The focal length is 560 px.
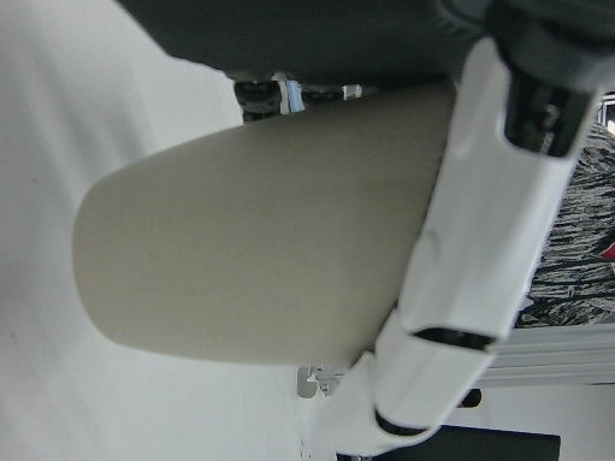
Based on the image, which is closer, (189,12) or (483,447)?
(189,12)

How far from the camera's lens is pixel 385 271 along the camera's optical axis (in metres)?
0.106

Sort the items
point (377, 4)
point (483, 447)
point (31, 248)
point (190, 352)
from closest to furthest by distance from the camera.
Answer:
point (377, 4) → point (190, 352) → point (31, 248) → point (483, 447)

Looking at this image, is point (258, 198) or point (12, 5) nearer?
point (258, 198)

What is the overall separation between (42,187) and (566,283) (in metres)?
1.474

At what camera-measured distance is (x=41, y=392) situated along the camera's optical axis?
211 mm

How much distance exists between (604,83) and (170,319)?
0.098 m

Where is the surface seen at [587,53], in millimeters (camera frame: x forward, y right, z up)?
(69, 35, 22)

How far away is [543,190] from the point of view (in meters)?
0.077

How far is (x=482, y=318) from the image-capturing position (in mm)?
87

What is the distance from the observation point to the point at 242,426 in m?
0.419

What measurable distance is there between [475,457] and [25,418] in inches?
36.38

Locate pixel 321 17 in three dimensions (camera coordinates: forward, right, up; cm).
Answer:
(8.5, 0.2, 3.3)

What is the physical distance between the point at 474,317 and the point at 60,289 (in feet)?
0.623

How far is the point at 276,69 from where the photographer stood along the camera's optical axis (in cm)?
10.4

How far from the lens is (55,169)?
0.232 m

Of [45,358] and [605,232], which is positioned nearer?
[45,358]

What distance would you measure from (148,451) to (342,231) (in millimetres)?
226

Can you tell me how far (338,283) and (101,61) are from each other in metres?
0.217

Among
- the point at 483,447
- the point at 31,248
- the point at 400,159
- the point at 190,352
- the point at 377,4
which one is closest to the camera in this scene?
the point at 377,4

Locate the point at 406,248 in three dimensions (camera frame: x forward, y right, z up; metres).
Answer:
(0.103, 0.018, -0.003)

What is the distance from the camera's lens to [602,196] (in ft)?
4.364

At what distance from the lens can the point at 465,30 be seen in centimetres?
8.2
